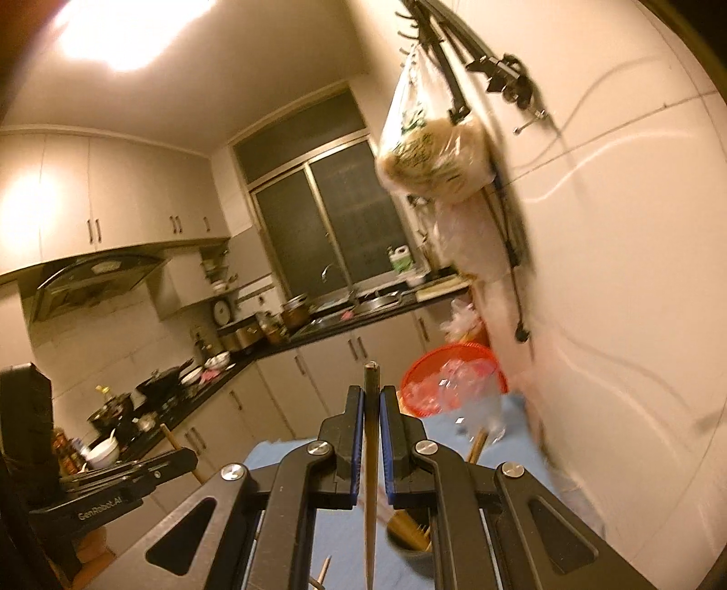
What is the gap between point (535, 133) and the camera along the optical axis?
26.9 centimetres

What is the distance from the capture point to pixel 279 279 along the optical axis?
2217mm

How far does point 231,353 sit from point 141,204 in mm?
1178

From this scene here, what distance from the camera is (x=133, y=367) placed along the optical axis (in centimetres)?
127.7

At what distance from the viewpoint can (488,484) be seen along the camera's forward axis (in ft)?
0.206

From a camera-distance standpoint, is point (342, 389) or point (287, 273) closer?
point (342, 389)

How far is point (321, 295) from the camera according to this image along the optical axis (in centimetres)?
226.3

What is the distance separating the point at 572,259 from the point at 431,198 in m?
0.339

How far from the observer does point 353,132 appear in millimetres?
1849

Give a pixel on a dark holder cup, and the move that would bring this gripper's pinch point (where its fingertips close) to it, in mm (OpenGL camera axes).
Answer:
[409,536], offset (51, -229, -137)

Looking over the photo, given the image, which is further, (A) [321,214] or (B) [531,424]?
(A) [321,214]

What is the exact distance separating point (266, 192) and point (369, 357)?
1.623 metres

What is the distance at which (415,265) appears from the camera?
2.042 metres

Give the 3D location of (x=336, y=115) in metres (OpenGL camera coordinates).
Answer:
(-0.248, 1.662, -1.815)

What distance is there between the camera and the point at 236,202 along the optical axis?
2036 millimetres

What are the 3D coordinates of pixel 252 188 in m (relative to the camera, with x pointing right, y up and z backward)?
(-0.983, 1.135, -2.066)

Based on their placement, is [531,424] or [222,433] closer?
[531,424]

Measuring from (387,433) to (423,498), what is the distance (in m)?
0.028
